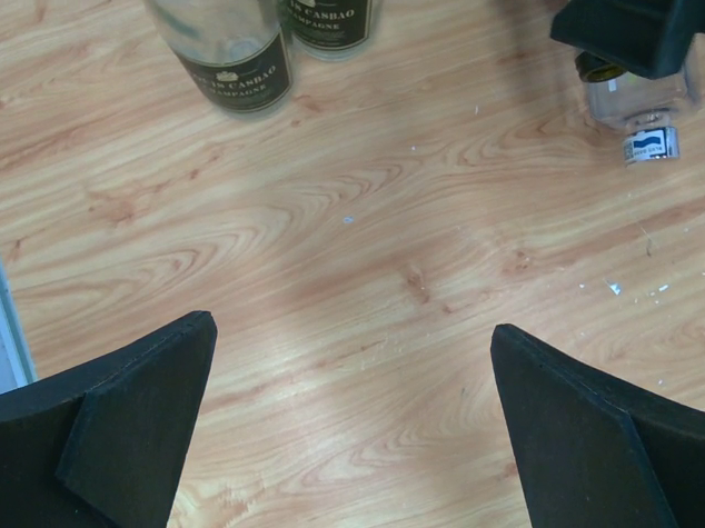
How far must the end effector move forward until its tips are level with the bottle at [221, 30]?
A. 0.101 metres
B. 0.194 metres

B

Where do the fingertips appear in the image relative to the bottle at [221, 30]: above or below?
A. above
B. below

B

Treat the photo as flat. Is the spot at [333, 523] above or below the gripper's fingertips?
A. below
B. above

A

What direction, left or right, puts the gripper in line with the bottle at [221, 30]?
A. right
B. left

B

